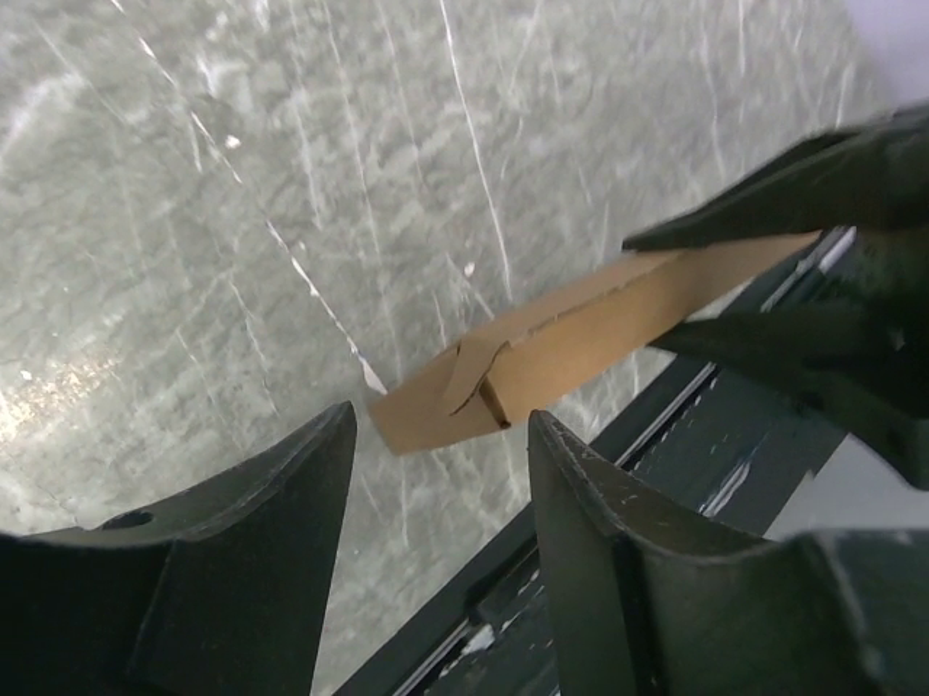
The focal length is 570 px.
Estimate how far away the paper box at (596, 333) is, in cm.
20.3
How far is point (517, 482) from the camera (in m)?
0.336
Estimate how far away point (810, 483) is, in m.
0.444
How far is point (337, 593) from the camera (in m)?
0.285
